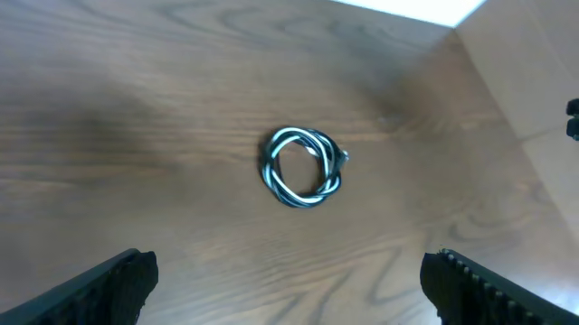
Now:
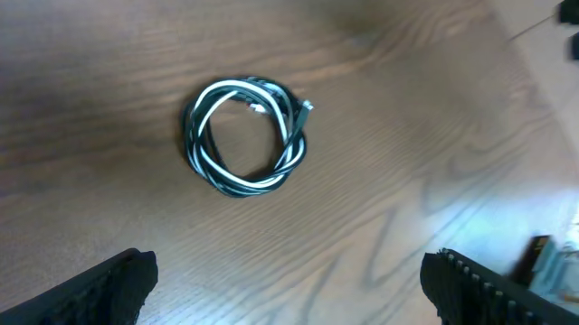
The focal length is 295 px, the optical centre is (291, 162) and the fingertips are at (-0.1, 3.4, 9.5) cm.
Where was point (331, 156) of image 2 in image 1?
[357, 196]
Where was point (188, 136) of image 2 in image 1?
[265, 158]
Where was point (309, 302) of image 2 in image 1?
[326, 297]
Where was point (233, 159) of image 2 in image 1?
[289, 181]
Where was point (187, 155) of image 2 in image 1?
[261, 170]
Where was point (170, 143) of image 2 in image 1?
[252, 160]
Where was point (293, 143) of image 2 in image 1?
[332, 178]
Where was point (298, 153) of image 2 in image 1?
[334, 185]
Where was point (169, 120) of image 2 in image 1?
[253, 146]
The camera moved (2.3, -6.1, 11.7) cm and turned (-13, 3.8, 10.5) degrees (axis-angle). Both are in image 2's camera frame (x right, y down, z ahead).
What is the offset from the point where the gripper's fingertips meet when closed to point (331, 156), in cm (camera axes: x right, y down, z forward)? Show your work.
Same point in image 1: (357, 196)
Lens distortion: small
Without the rotation = (357, 196) rotated by (13, -3.8, -10.5) degrees = (336, 118)
Shift in y = 118 - 156 = -38 px
Pixels from centre = 118 - 162 = -44 px
Depth = (focal length * move down - pixels from centre * move ahead) / shift = (295 * (-6.1) - (-44) * 11.7) / (-38) = (-1799.5 - (-514.8)) / (-38) = -1284.7 / (-38) = 33.8 cm
Right of the camera = (x - centre x) * depth / focal length = (331 - 291) * 33.8 / 295 = 4.6 cm
Down from the camera = (y - centre y) * depth / focal length = (156 - 162) * 33.8 / 295 = -0.7 cm
Offset = (right, down, depth) - fingertips = (4.6, -0.7, 33.8) - (-0.1, 3.4, 9.5) = (4.7, -4.1, 24.3) cm
Is that point where the fingertips would close? no
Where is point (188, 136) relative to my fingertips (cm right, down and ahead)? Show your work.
Same point in image 1: (265, 158)
Lens distortion: small
Without the rotation = (265, 158) rotated by (13, -3.8, -10.5) degrees = (238, 97)
Shift in x = 238 - 188 = 50 px
Pixels from centre = 238 - 291 = -53 px
Depth = (focal length * move right - pixels from centre * move ahead) / shift = (295 * 2.3 - (-53) * 11.7) / 50 = (678.5 - (-620.1)) / 50 = 1298.6 / 50 = 26.0 cm
Right of the camera = (x - centre x) * depth / focal length = (188 - 291) * 26.0 / 295 = -9.1 cm
Down from the camera = (y - centre y) * depth / focal length = (136 - 162) * 26.0 / 295 = -2.3 cm
Offset = (right, down, depth) - fingertips = (-9.1, -2.3, 26.0) - (-0.1, 3.4, 9.5) = (-9.0, -5.7, 16.5) cm
Is that point where the fingertips would close? no
